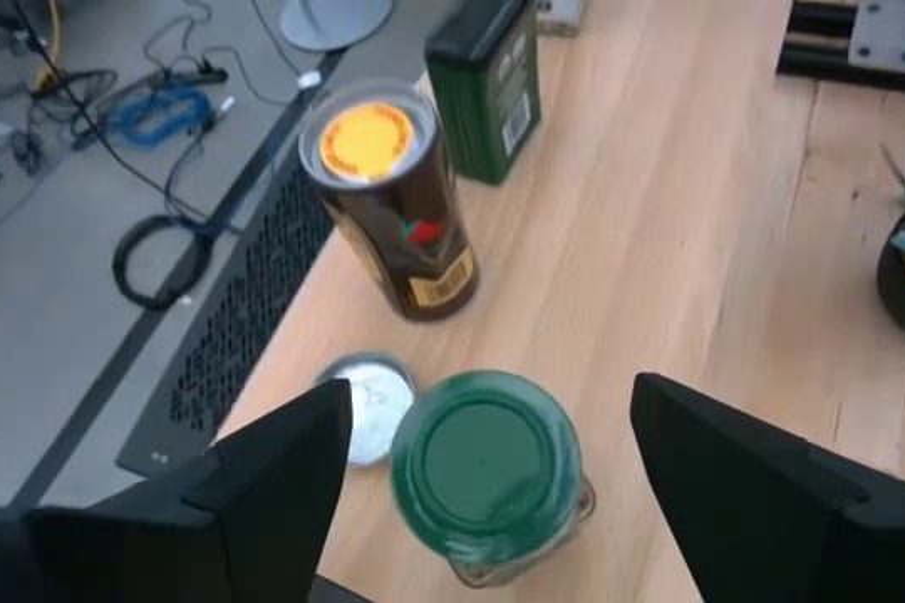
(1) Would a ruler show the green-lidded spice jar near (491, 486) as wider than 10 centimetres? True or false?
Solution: false
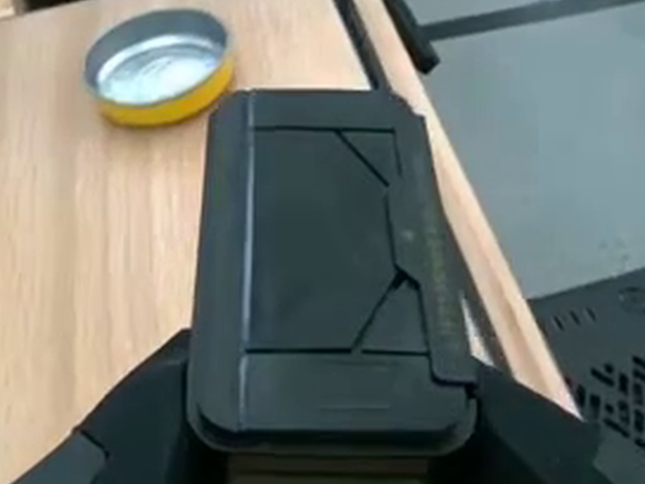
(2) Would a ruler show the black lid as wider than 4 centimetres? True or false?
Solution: false
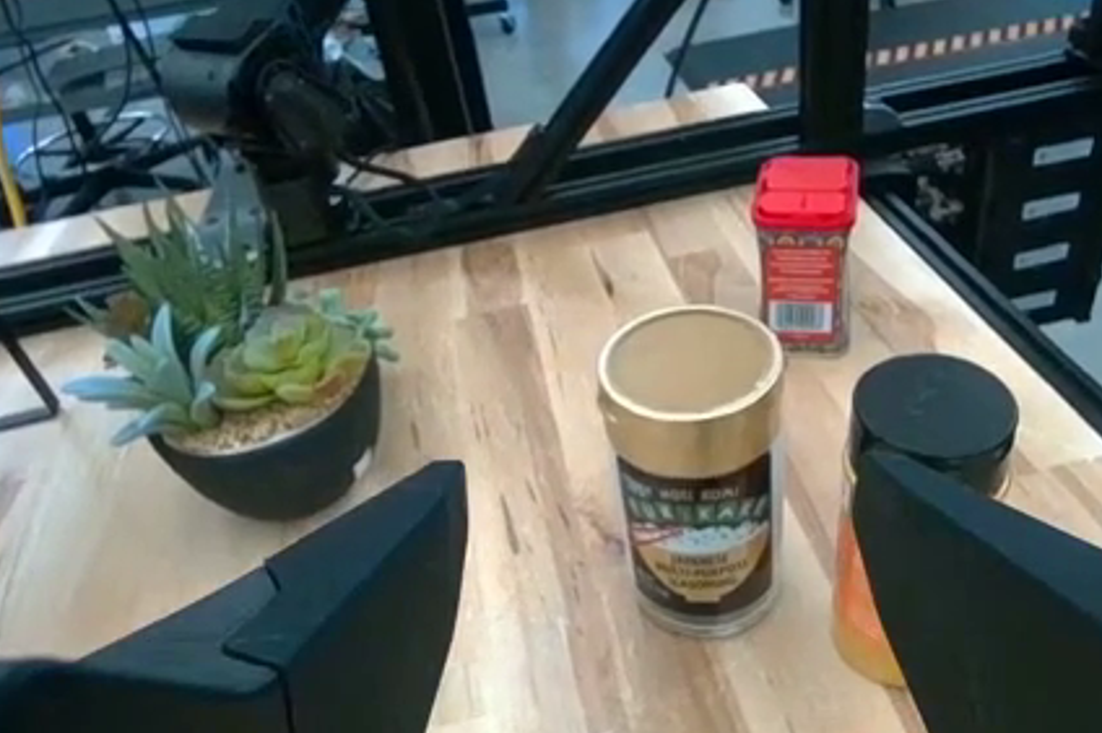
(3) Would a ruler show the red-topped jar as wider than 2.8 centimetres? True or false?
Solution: true
